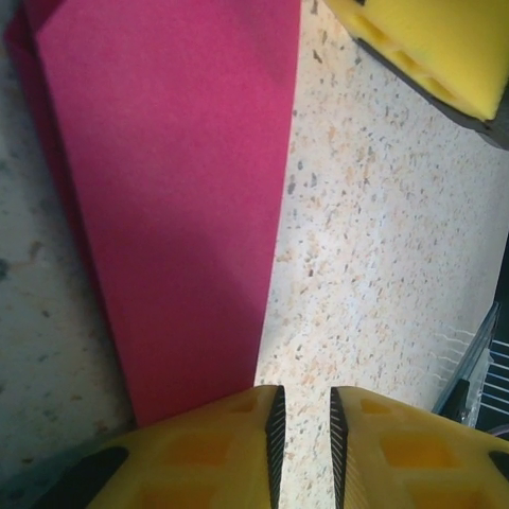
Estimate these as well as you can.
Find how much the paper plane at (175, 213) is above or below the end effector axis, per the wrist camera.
up 4.8 centimetres

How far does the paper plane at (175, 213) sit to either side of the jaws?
left 2.2 centimetres

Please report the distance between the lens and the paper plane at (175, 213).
6.7 centimetres

